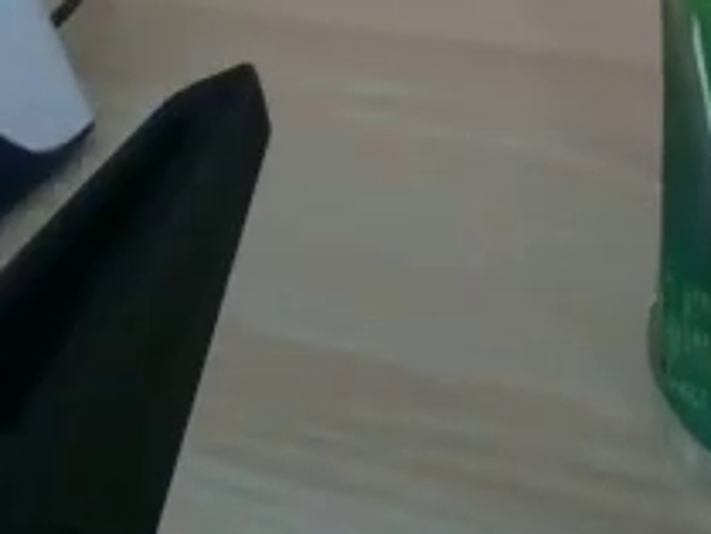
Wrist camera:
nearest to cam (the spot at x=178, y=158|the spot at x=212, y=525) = The spot at x=178, y=158
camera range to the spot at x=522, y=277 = 28.9 centimeters
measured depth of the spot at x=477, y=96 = 35.5 centimeters
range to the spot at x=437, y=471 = 24.9 centimeters
